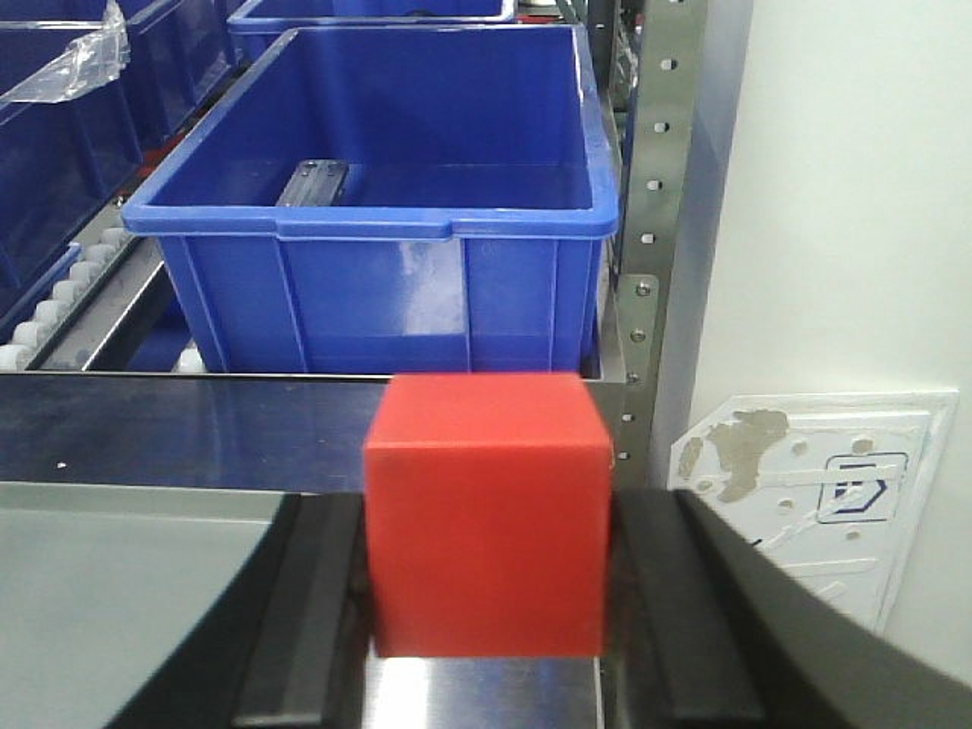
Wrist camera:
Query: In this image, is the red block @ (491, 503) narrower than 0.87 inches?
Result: no
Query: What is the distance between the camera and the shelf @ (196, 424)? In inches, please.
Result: about 21.3 inches
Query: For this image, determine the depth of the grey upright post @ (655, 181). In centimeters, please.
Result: about 65.8 centimeters
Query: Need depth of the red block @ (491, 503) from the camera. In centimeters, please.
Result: about 10.5 centimeters
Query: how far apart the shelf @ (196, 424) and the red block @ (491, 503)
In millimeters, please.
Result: about 485 millimeters
